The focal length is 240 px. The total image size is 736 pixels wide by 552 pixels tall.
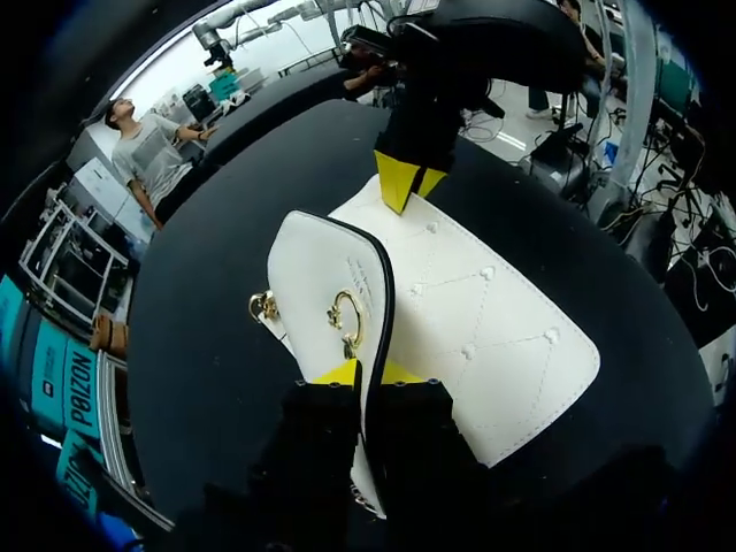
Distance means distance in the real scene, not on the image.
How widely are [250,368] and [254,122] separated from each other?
97.7cm

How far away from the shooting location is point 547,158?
72.8 cm

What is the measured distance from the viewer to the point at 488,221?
199mm

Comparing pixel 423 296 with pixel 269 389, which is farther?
pixel 269 389

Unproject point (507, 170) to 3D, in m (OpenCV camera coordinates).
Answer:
(0.156, -0.115, 0.221)

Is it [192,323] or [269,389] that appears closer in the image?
[269,389]

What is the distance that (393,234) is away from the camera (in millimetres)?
169

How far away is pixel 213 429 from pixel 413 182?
292mm

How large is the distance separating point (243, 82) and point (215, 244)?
4.506m

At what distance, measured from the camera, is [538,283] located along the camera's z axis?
0.515ft

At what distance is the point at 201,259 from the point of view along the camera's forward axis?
321 mm

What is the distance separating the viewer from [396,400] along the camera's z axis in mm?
78

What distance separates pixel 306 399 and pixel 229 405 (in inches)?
6.92

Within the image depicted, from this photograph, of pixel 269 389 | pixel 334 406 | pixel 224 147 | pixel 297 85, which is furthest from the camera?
pixel 297 85

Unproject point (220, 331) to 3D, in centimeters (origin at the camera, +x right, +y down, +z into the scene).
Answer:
(-16.6, 6.5, 23.3)

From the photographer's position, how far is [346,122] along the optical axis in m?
0.399

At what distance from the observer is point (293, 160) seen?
1.235 feet

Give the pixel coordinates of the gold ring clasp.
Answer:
[345,316]
